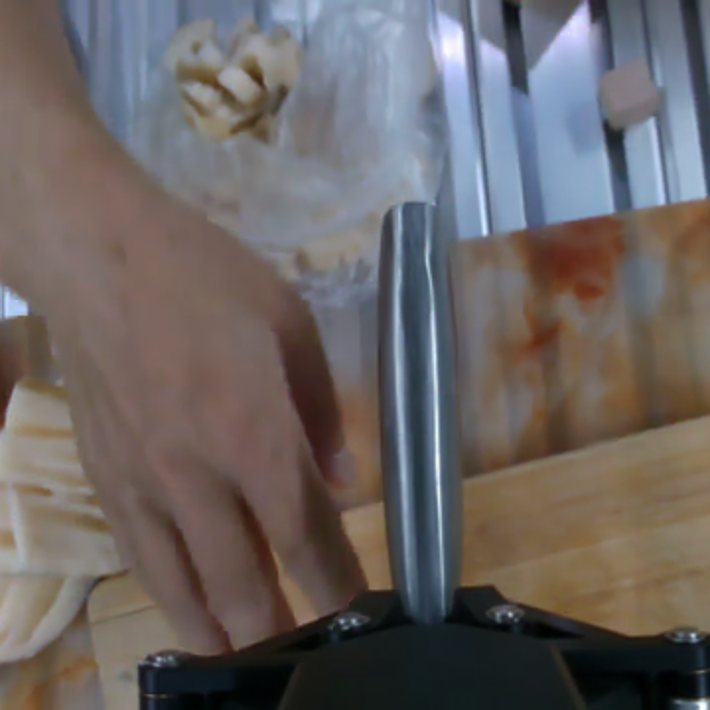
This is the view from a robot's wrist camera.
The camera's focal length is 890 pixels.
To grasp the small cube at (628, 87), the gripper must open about 0.9 in.
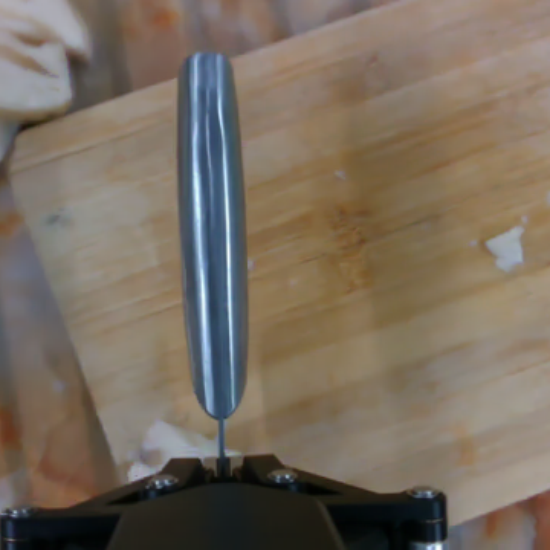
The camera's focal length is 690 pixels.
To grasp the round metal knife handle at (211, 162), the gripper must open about 0.6 in.
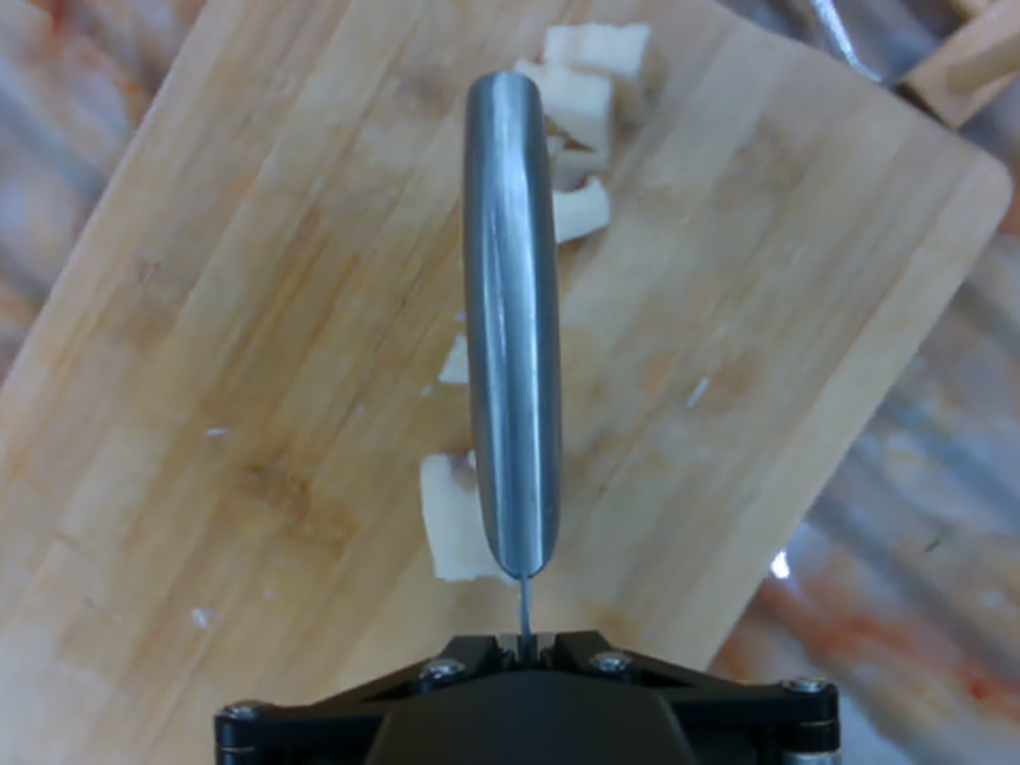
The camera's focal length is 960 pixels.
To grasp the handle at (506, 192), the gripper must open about 0.6 in.
